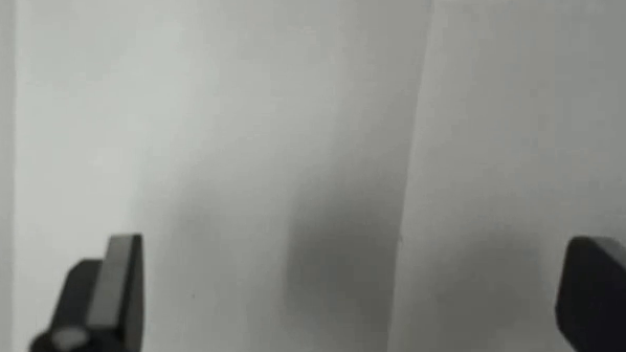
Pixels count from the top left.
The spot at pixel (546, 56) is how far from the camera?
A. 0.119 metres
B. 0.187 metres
B. 0.187 metres
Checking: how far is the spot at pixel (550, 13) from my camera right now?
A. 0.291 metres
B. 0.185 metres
B. 0.185 metres
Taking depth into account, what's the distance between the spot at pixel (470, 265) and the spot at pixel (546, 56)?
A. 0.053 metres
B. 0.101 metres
A. 0.053 metres
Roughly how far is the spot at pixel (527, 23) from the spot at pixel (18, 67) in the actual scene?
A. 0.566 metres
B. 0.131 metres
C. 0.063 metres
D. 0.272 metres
B. 0.131 metres
